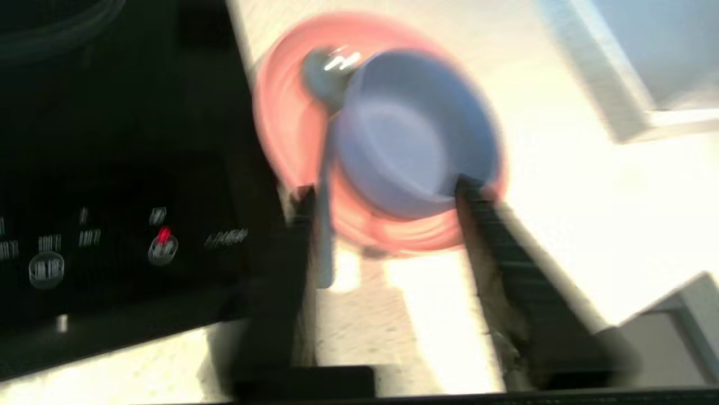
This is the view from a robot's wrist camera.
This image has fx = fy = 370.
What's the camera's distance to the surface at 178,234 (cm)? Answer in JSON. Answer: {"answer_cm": 19.0}
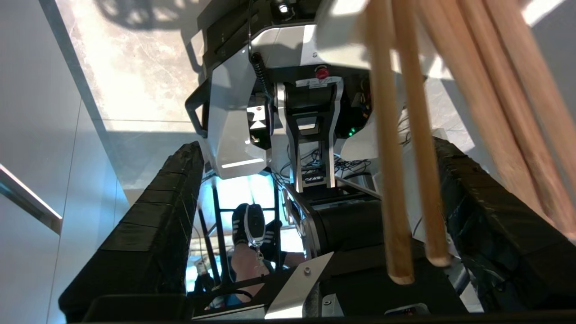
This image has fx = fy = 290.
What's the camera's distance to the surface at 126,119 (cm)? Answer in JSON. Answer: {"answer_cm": 100.5}
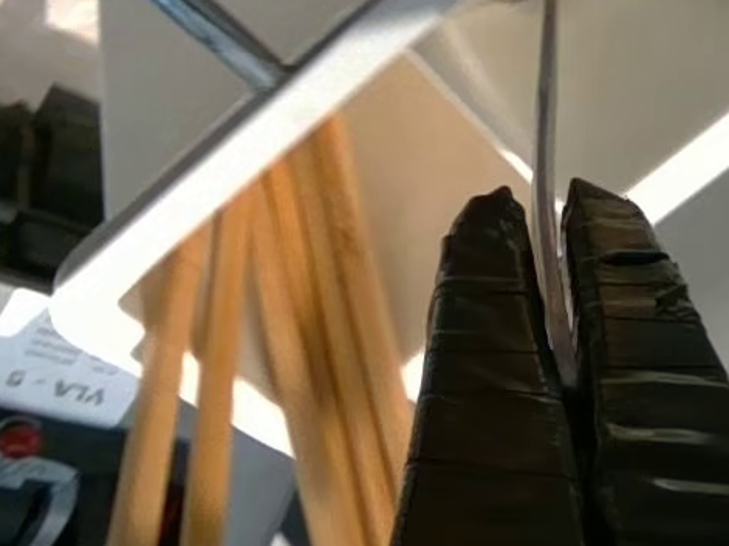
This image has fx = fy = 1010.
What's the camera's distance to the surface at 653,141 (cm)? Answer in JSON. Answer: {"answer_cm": 20.2}
